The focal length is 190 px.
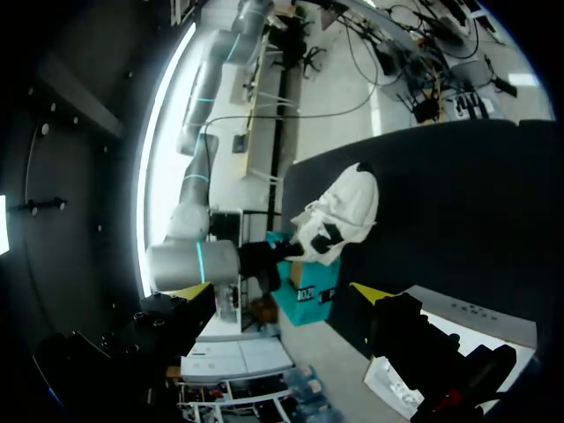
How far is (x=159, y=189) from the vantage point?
2.761 metres

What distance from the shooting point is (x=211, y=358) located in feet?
7.510

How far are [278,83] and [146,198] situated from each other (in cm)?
363.5

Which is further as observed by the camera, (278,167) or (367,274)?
(278,167)

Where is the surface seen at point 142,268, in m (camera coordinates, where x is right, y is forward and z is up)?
(-2.386, 2.403, -0.873)

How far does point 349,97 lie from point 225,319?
4.217 meters

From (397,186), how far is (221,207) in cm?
308.5

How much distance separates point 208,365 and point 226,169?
133.67 inches

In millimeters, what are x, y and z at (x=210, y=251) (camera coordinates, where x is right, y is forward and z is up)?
(-141, 337, -67)

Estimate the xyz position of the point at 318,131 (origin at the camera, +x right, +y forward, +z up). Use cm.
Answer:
(46.7, 224.6, 112.4)

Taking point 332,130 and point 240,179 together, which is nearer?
point 332,130

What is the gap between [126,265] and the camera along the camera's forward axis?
7.822ft

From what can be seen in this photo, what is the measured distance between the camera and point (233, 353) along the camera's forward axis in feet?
8.241

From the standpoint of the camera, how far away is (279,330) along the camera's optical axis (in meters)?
3.062

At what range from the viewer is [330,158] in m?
0.723

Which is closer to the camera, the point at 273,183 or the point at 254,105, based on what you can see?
the point at 254,105

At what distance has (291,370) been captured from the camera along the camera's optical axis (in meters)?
1.912

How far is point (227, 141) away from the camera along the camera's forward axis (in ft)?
10.091

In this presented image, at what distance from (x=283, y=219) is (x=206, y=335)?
3.046m

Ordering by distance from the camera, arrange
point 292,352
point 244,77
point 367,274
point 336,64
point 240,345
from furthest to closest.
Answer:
point 244,77
point 240,345
point 292,352
point 336,64
point 367,274

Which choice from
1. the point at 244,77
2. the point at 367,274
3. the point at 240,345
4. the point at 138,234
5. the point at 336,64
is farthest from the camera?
the point at 244,77

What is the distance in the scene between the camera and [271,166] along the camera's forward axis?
138.26 inches

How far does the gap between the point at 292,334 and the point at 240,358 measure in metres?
1.011
